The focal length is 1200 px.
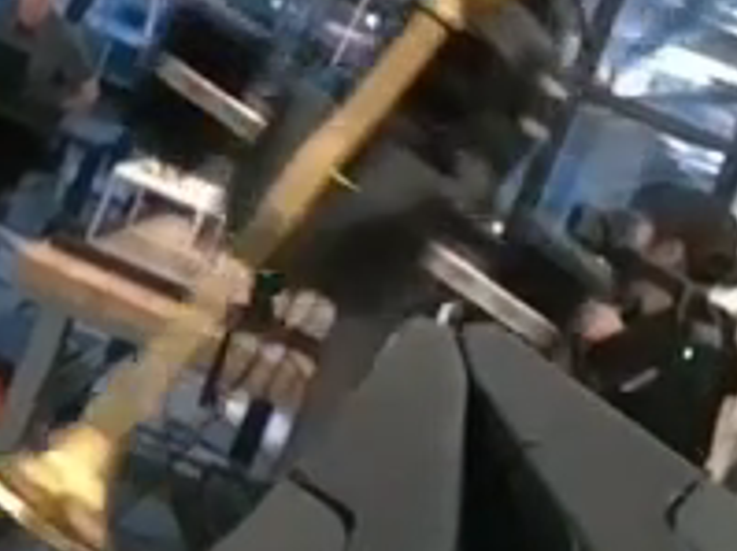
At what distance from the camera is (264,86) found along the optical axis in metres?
0.45

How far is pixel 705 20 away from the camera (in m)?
3.61

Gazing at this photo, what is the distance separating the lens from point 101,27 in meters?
3.71

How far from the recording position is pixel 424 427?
84 millimetres

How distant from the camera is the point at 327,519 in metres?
0.07

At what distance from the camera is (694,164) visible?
3674 mm

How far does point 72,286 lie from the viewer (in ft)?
6.03

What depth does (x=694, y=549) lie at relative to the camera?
0.07 meters

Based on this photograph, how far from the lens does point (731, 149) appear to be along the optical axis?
11.995 ft
